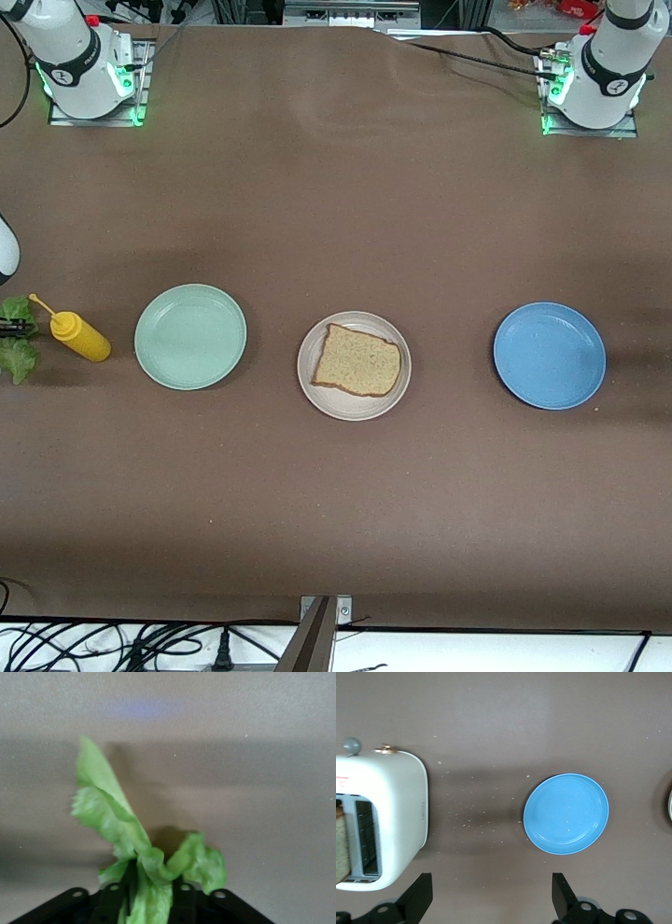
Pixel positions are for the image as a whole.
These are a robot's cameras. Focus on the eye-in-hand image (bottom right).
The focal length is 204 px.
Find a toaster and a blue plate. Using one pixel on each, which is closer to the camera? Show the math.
Toaster: at (394, 808), depth ≈ 30.9 cm
Blue plate: at (566, 814), depth ≈ 48.4 cm
Compare the depths: 30.9 < 48.4
Closer to the camera: toaster
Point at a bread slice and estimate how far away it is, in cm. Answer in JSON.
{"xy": [340, 840], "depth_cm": 29.9}
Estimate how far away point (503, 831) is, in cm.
49.4
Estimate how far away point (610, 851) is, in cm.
52.5
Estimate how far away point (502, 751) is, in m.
0.441
